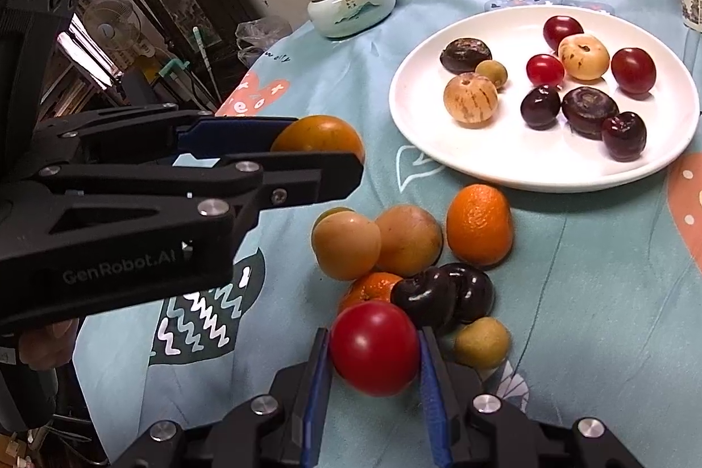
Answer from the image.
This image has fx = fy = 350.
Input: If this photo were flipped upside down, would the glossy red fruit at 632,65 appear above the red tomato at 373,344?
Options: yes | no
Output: no
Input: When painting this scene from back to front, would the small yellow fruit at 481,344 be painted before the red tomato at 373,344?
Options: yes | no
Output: yes
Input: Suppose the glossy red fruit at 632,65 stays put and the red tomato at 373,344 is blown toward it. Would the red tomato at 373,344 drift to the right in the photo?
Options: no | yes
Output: yes
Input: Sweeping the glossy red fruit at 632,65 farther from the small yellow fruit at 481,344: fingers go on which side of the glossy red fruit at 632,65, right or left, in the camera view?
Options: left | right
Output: left
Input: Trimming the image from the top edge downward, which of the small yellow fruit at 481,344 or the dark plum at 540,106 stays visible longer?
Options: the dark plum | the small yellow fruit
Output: the small yellow fruit
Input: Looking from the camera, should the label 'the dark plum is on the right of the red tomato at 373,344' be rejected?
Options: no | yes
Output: no
